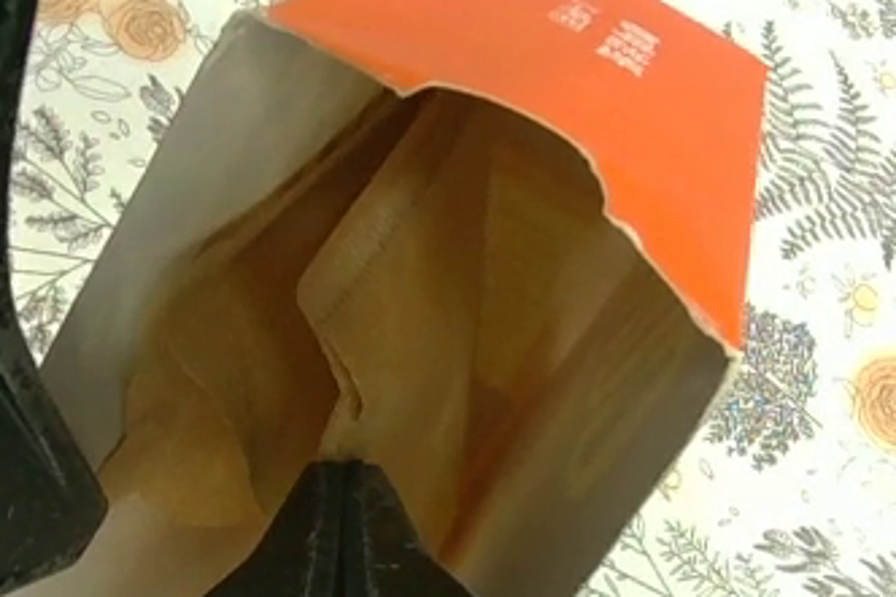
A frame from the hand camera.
Q1. tool tip to the orange box @ <433, 230>, distance please
[cm] A rough figure will do.
A1. 4 cm

